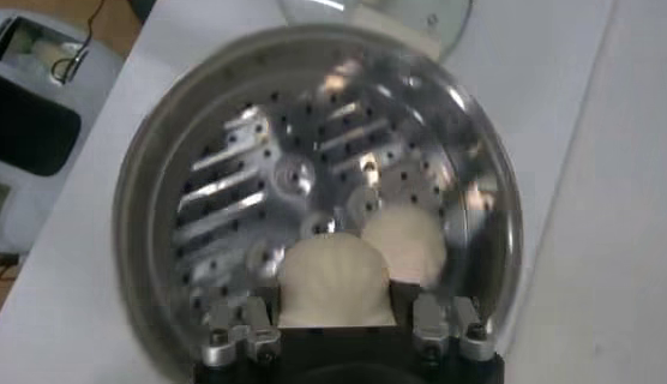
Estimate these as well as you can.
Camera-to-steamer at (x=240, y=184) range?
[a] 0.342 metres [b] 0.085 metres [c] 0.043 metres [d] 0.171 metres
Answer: a
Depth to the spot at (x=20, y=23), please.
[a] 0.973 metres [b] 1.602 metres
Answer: a
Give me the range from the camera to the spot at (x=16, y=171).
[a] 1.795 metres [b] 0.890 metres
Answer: b
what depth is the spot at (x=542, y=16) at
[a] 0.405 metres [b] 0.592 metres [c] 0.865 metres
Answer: b
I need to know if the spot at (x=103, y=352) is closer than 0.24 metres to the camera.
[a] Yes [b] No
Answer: b
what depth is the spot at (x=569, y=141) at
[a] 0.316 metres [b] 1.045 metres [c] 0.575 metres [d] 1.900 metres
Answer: c
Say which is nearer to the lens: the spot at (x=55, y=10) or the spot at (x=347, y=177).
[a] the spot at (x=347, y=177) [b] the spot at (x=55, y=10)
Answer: a
